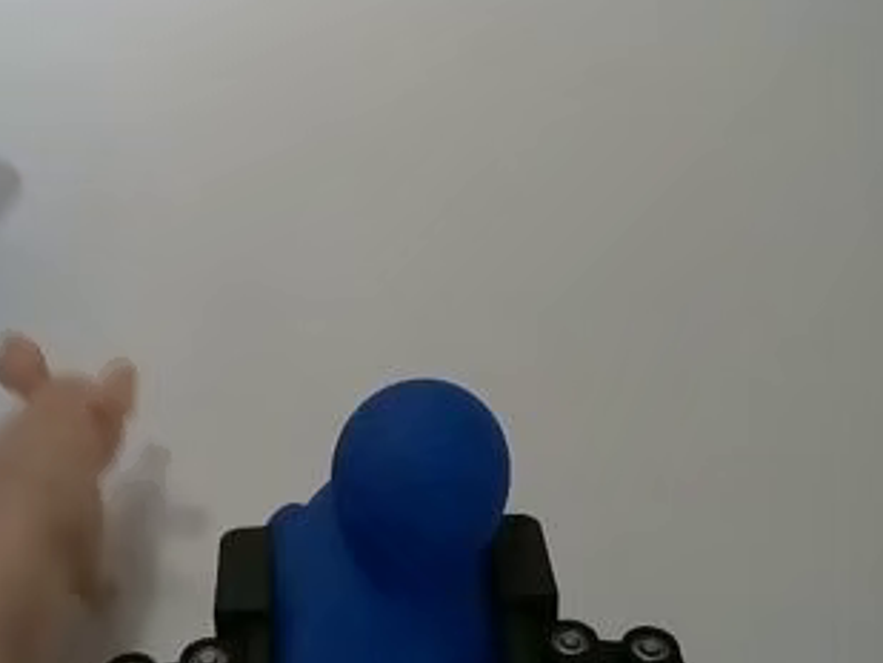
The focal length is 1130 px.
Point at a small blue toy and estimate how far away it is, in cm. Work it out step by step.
Location: (390, 661)
Endpoints: (275, 587), (487, 587)
Span in pixels = 487 - 275 = 212 px
Actual span ≈ 3.0 cm
Depth = focal length · actual span / span in pixels = 1130 · 3.0 / 212 = 16.0 cm
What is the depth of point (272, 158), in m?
0.335
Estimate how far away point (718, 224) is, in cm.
31.2
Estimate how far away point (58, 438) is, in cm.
20.4
